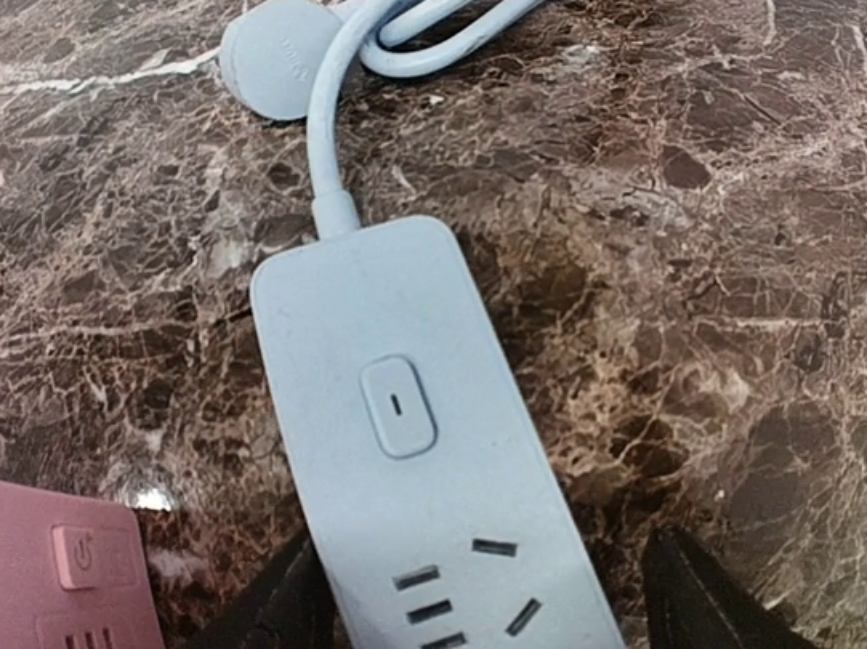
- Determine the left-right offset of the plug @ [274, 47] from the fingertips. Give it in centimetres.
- Close to 6.1 cm left.
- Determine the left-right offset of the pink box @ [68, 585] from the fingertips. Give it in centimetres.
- Close to 7.6 cm left.
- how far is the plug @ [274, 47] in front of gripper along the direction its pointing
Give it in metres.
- Approximately 0.086 m.
